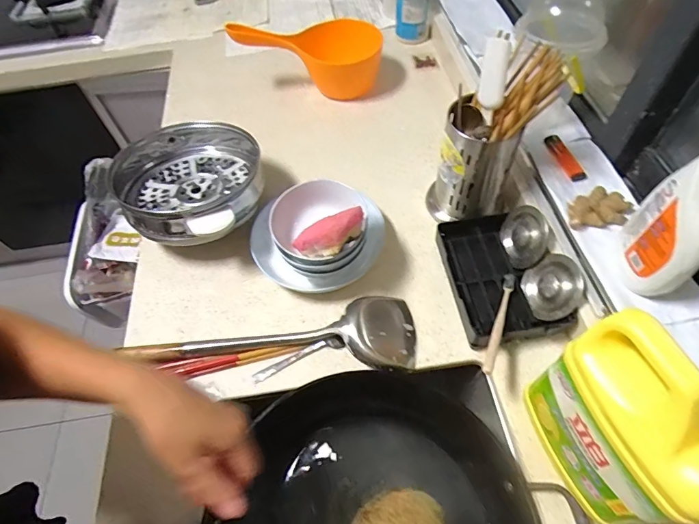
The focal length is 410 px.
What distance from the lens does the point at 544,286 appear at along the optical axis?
0.54 m

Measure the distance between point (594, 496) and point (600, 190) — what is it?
37.2 cm

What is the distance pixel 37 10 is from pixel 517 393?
146.9 centimetres

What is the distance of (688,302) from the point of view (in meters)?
0.47

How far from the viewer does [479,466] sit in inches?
19.99

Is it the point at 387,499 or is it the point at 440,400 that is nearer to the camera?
the point at 387,499

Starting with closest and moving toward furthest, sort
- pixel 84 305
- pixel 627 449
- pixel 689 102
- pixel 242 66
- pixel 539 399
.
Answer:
pixel 627 449 < pixel 539 399 < pixel 689 102 < pixel 84 305 < pixel 242 66

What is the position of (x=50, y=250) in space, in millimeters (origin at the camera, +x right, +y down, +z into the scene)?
(-1141, -46, 1577)

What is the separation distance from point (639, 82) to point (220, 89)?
0.72 metres

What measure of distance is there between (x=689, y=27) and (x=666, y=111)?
0.11 metres

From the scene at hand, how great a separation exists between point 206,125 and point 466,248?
1.507 ft

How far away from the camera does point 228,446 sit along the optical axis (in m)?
0.33

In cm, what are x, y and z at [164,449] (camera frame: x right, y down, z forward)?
(-13.9, 14.0, 31.1)

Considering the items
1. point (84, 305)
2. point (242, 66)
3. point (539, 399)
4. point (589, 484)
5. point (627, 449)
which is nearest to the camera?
point (627, 449)

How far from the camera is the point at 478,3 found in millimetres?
886

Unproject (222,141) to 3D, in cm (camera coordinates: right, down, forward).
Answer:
(-21.7, -20.5, 70.6)

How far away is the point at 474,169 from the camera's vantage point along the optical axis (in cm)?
55.5

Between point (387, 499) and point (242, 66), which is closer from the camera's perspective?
point (387, 499)

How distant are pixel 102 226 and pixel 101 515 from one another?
0.55 metres

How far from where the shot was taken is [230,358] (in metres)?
0.54

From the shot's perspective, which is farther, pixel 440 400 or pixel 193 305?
pixel 193 305

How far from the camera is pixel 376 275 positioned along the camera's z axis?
59.5cm

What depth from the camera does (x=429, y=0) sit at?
89.5 cm
